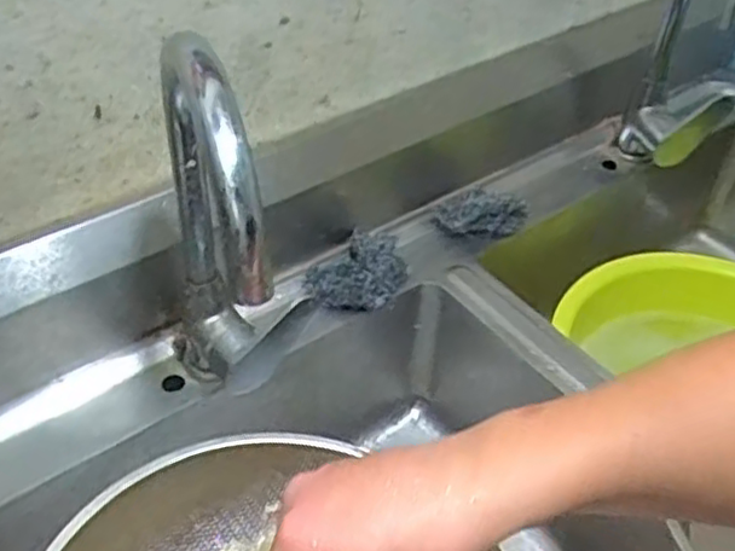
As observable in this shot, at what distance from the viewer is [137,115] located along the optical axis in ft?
2.08

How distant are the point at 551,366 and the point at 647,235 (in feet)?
1.99

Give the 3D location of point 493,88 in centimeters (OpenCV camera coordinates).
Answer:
(14.0, -20.7, 88.3)

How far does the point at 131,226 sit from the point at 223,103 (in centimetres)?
27.0

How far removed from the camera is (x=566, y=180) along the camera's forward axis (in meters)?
0.94

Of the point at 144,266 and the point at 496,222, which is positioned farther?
the point at 496,222

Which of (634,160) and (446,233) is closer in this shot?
(446,233)

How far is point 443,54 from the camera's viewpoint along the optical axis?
80.7 cm

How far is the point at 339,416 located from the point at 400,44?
0.41m

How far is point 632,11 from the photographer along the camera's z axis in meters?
0.97

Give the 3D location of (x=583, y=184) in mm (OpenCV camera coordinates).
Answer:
(257, -109, 949)

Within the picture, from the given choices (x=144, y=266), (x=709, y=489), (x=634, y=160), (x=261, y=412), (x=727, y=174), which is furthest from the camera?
(x=727, y=174)

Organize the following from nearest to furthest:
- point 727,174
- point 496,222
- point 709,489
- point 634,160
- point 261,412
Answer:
point 709,489 < point 261,412 < point 496,222 < point 634,160 < point 727,174

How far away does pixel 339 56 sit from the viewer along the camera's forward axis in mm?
731

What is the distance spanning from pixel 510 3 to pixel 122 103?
0.44 m

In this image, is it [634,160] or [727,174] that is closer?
[634,160]

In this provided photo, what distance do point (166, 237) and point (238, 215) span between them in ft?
0.97

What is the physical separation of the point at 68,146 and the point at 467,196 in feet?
1.38

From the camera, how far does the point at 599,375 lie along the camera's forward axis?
71.1 cm

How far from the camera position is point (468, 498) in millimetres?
340

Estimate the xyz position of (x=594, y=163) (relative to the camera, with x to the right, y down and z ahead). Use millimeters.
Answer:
(277, -137, 975)

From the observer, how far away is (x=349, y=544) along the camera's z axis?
34.1 centimetres

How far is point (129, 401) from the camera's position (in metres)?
0.68
